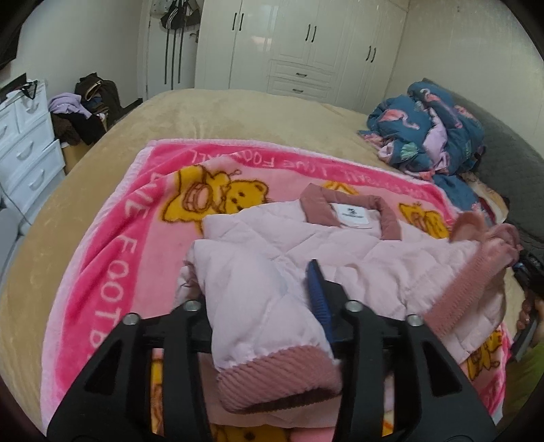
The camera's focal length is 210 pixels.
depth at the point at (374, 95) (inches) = 86.6
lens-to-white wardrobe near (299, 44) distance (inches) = 67.6
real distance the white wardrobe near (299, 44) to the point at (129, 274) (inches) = 98.7
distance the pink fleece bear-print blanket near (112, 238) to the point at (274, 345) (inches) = 13.8
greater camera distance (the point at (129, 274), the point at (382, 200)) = point at (382, 200)
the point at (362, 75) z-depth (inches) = 78.9
